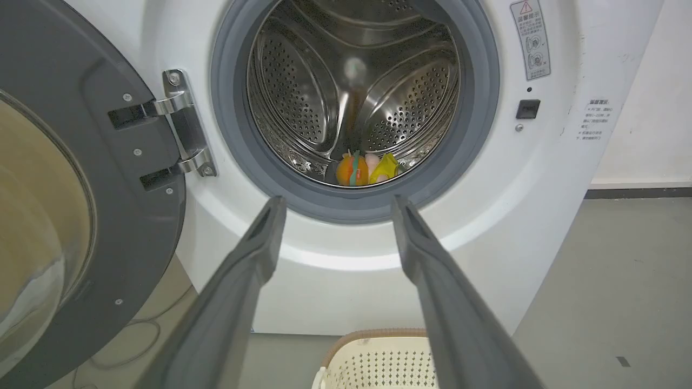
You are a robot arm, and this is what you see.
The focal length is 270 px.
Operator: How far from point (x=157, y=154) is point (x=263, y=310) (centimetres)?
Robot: Roughly 35.9 cm
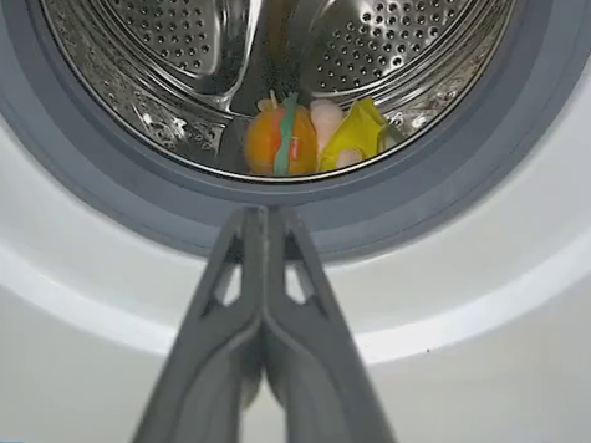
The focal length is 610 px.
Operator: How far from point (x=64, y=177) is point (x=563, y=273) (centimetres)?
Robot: Roughly 32.2 cm
